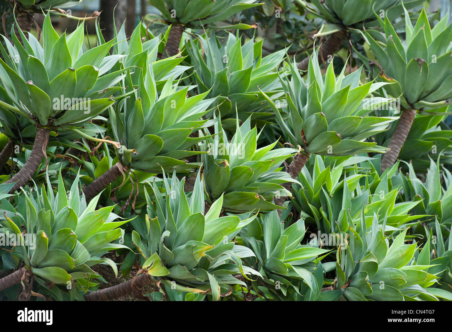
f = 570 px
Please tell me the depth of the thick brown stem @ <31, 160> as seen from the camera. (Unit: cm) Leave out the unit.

295

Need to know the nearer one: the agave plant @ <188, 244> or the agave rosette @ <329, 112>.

agave plant

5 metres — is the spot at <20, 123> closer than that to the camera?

yes

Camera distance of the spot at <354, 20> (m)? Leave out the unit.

4.35

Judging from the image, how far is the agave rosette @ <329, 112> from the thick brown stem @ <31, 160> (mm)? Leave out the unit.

1626

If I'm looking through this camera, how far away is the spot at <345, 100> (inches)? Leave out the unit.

125

